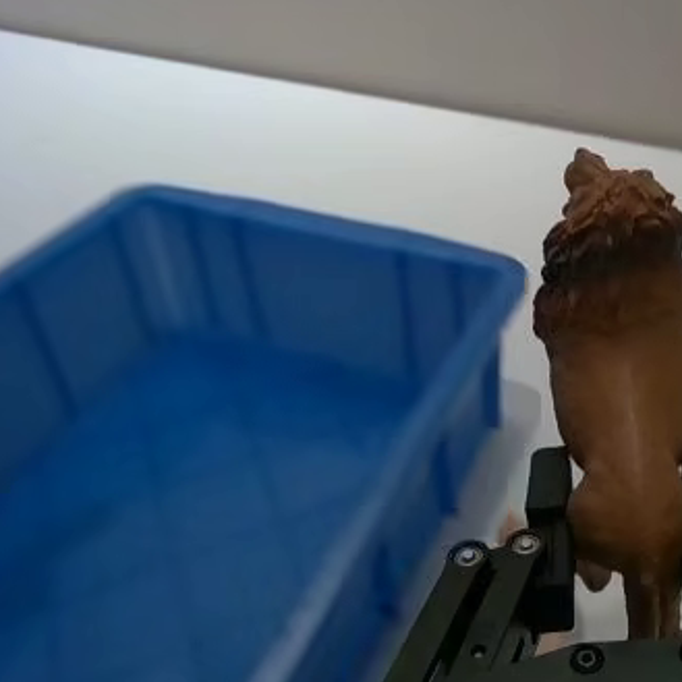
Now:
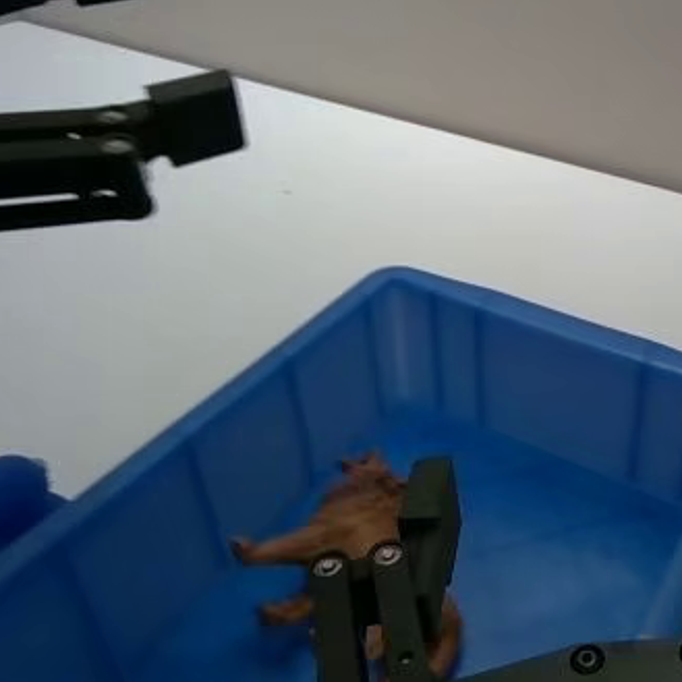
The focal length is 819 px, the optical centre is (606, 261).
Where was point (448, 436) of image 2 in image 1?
[225, 354]
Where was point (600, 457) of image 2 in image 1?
[377, 354]
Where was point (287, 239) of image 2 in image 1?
[50, 187]
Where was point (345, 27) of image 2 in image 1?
out of view
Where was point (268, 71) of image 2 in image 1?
[27, 22]
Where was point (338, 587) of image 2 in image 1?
on the gripper
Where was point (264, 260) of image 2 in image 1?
[24, 209]
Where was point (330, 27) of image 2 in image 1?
out of view
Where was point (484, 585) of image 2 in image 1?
[260, 484]
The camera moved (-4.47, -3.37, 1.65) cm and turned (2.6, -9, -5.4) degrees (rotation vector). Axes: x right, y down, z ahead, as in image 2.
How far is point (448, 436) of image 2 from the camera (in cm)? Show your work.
Match in image 1: (225, 354)
Lens distortion: small
Without the rotation = (225, 354) rotated by (-2.6, 9, 5.4) degrees = (362, 357)
Parallax in x = 362 - 448 = -86 px
Pixels from centre = 362 - 606 = -244 px
Depth = (focal length · move right - pixels from centre · move ahead) / parallax = (819 · (-4.47) - (-244) · 1.65) / (-86) = (-3660.93 - (-402.6)) / (-86) = -3258.33 / (-86) = 37.9 cm
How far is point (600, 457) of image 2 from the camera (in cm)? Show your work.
Match in image 1: (377, 354)
Lens distortion: small
Without the rotation = (377, 354) rotated by (-2.6, 9, 5.4) degrees = (501, 373)
Parallax in x = 501 - 600 = -99 px
Pixels from centre = 501 - 606 = -105 px
Depth = (focal length · move right - pixels from centre · move ahead) / parallax = (819 · (-4.47) - (-105) · 1.65) / (-99) = (-3660.93 - (-173.25)) / (-99) = -3487.68 / (-99) = 35.2 cm
